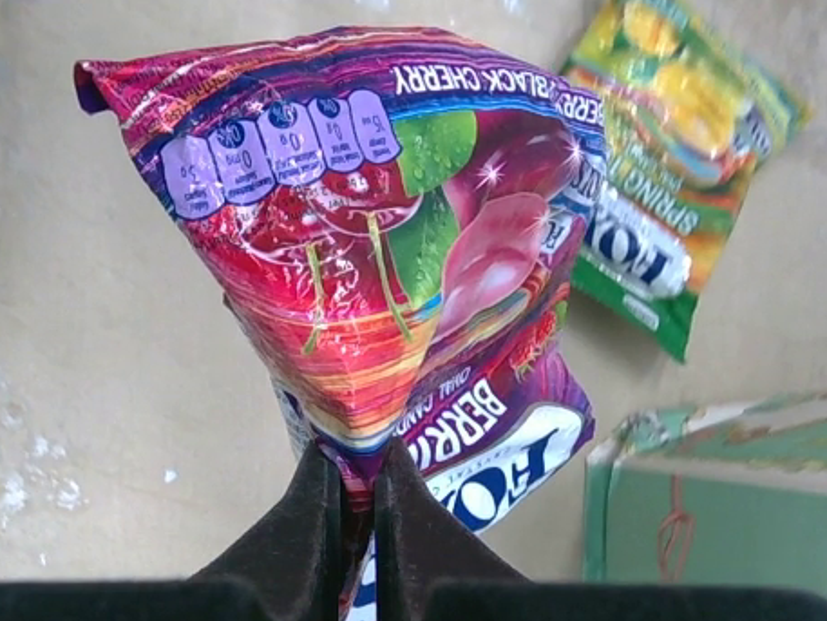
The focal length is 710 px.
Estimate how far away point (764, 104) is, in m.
0.36
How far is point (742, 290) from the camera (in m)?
0.39
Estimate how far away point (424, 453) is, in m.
0.17
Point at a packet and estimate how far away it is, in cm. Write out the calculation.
Pixel: (697, 113)
Edge pixels: (584, 291), (716, 33)
Span in the image = sqrt((716 - 584)^2 + (291 - 33)^2) = 290 px
Physical span ≈ 14.5 cm
Depth = focal length * physical span / span in the image = 710 * 14.5 / 290 = 35.5 cm
